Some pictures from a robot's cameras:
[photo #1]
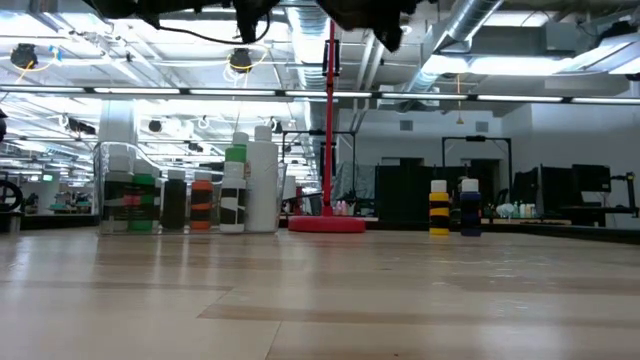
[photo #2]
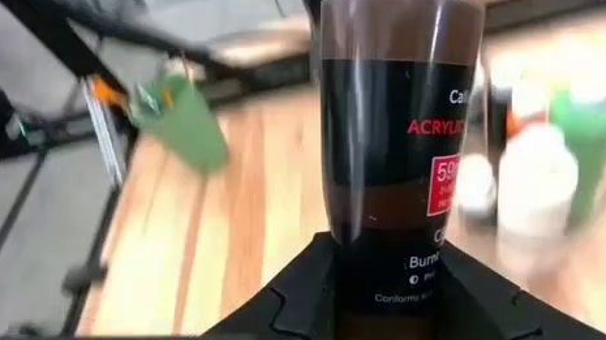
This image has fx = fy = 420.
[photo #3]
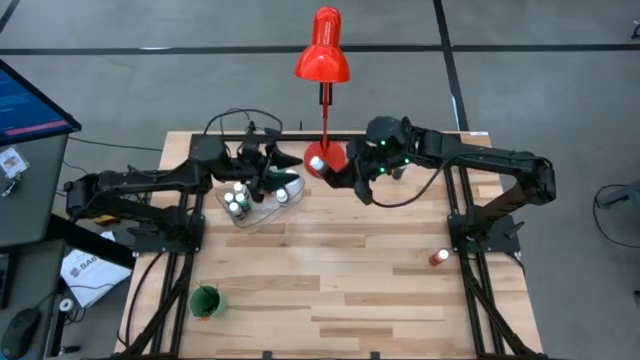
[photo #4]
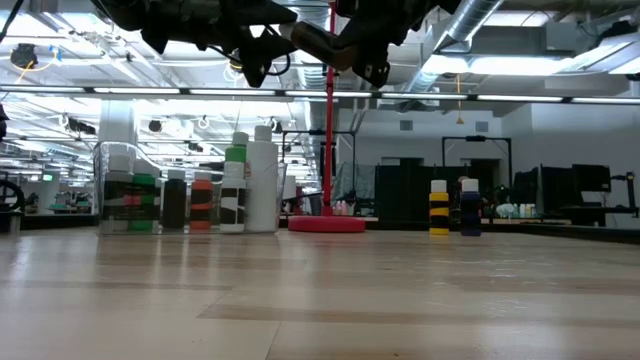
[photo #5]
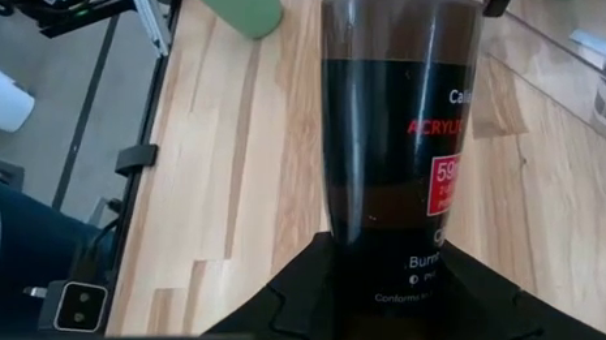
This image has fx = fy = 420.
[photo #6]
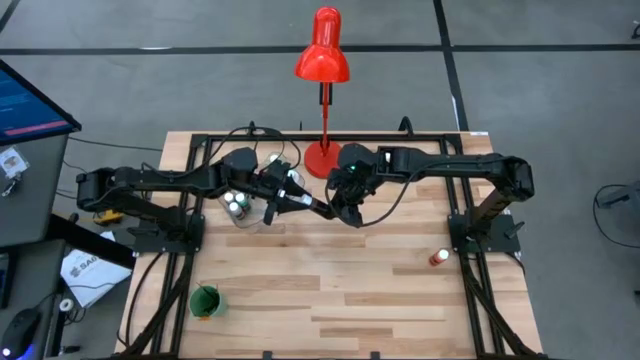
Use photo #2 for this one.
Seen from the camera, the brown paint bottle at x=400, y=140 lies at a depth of 77 mm.
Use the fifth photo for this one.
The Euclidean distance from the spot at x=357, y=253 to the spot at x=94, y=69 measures 2533 mm.
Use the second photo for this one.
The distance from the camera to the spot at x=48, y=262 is 1849 mm.
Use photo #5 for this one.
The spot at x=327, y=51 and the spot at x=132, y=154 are 475 mm apart.
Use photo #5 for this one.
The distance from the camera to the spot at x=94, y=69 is 2309 mm.
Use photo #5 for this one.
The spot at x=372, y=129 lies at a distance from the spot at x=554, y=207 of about 263 mm.
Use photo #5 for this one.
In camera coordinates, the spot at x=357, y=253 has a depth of 86 mm.
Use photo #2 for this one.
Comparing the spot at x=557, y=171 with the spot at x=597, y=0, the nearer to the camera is the spot at x=557, y=171.
